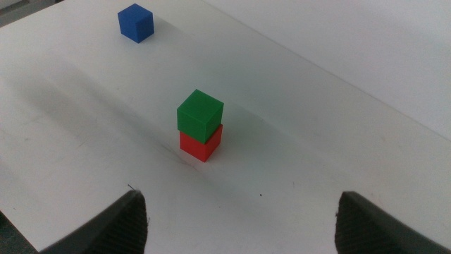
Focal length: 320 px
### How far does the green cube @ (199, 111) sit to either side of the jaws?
left: 4.3cm

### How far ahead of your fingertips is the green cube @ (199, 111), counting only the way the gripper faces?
33.1cm

